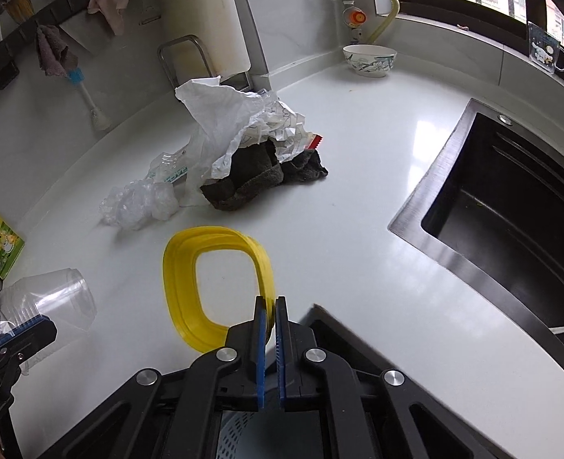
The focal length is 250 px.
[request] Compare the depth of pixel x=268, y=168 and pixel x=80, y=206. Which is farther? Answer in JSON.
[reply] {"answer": "pixel x=80, y=206"}
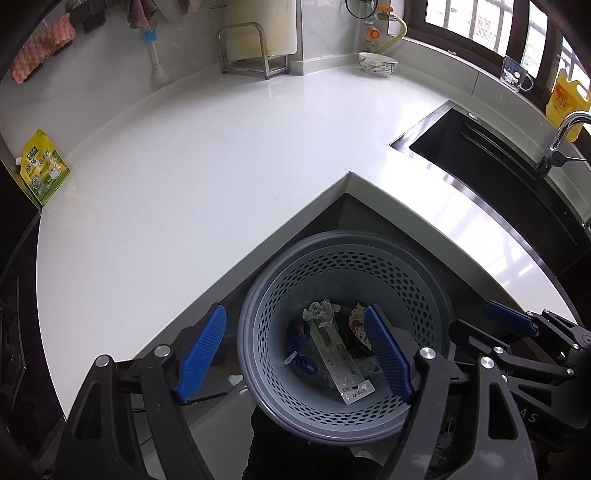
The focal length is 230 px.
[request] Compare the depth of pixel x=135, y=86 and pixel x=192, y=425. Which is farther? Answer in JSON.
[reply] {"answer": "pixel x=192, y=425"}
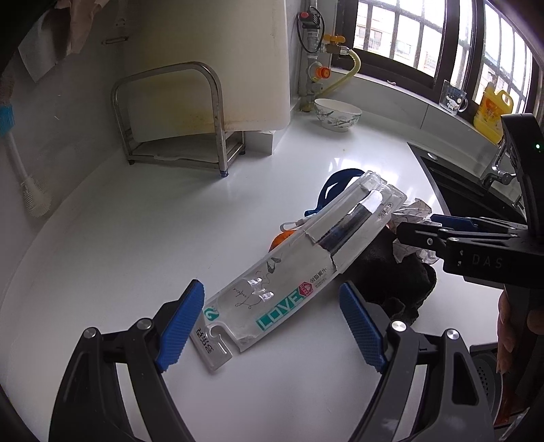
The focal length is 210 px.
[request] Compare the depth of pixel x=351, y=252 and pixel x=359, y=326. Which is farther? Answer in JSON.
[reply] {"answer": "pixel x=351, y=252"}
